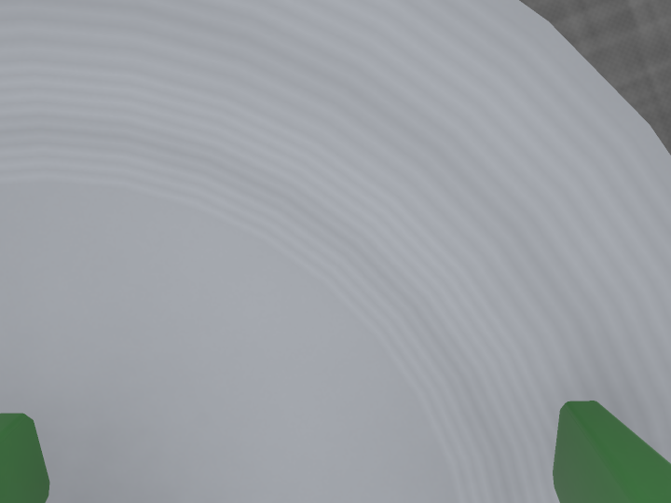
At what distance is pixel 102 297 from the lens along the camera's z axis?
10.8 centimetres

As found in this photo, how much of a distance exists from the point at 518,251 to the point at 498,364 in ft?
0.065

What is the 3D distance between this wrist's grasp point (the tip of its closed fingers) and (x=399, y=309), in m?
0.029

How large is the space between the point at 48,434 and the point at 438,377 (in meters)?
0.070

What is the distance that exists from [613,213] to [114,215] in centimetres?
8.5

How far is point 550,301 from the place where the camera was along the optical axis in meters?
0.101

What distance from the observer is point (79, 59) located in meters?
0.102

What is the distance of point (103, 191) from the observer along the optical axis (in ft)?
0.353

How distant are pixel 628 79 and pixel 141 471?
114 millimetres

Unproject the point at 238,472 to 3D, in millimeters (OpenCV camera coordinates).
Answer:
(-17, 39, 108)

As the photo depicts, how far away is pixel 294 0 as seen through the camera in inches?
3.88

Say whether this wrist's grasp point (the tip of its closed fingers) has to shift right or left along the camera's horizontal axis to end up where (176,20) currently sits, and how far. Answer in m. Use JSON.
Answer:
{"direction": "left", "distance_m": 0.020}

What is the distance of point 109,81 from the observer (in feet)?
0.336

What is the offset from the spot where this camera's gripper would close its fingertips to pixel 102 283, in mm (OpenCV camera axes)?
(-35, -26, 10)

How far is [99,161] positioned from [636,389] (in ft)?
0.325

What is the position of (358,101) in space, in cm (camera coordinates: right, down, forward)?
(0.4, -2.5, 10.1)

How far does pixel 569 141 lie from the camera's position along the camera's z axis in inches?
3.84

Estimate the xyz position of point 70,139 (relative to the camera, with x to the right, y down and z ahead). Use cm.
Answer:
(-4.6, -2.0, 10.5)

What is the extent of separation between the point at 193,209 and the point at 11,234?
3.2 centimetres

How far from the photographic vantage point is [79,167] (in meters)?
0.107

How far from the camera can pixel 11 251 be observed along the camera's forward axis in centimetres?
10.7
